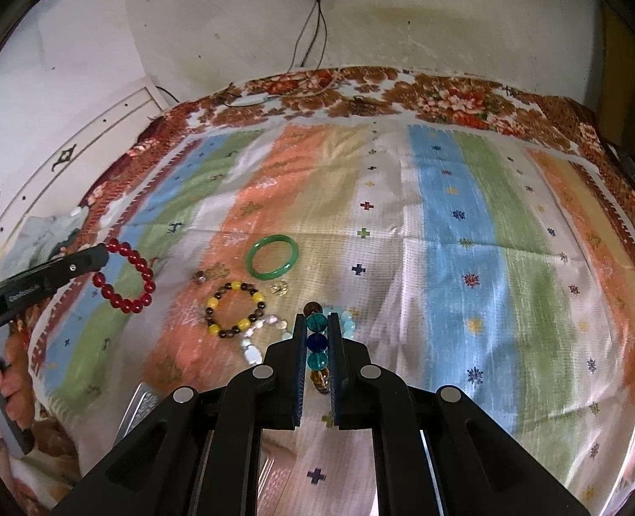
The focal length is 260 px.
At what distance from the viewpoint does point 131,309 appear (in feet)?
0.59

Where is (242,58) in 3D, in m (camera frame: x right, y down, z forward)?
(-0.317, -0.839, 0.806)

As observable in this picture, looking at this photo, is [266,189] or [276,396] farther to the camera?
[266,189]

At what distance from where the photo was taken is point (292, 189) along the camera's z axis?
43.6 cm

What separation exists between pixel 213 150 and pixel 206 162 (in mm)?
65

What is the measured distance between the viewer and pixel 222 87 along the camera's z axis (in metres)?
0.93

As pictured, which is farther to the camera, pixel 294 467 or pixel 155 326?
pixel 155 326

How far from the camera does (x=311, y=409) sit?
0.687 feet

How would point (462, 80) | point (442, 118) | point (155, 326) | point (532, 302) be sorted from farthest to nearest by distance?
point (462, 80)
point (442, 118)
point (155, 326)
point (532, 302)

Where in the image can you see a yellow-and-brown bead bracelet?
(235, 309)

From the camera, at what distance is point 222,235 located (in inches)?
15.34

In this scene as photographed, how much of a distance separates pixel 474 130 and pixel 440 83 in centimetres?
29.5

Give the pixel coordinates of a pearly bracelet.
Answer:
(259,327)

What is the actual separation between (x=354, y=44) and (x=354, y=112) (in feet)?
1.28

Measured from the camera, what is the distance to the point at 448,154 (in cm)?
45.9

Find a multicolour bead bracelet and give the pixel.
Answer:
(318, 344)

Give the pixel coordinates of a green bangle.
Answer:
(273,256)

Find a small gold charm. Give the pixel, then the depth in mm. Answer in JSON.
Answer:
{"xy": [280, 288], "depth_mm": 307}

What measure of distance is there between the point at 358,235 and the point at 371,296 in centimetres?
9.4

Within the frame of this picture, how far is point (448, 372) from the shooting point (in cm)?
21.1

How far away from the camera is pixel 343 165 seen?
0.46m

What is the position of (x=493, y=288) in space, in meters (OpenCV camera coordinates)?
(0.214, 0.036, 0.259)
